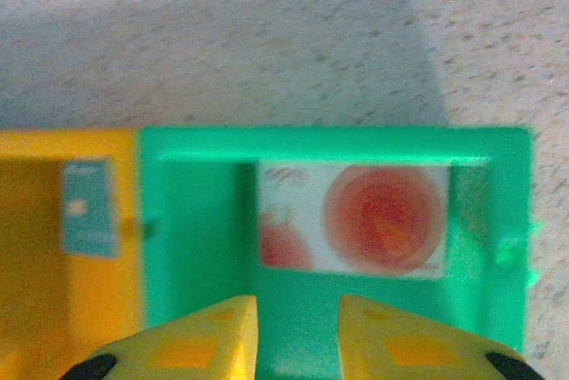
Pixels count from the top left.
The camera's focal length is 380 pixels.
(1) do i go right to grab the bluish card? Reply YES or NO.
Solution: NO
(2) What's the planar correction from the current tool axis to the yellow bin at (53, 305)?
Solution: The gripper should go 14.4 cm to the left and 9.8 cm down.
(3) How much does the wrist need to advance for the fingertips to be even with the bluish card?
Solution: Estimated 11.3 cm.
